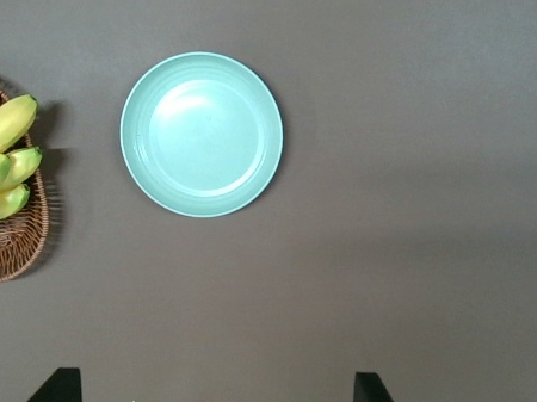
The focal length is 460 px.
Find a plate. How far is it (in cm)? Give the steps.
Position in the image: (201, 123)
Edges: (201, 53), (201, 216)
Apparent size = 216 − 53 = 163 px
True size ≈ 19.7 cm
Distance = focal length × true size / apparent size = 460 × 19.7 / 163 = 55.6 cm
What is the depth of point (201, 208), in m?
0.588
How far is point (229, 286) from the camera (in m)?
0.631
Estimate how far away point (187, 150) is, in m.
0.583
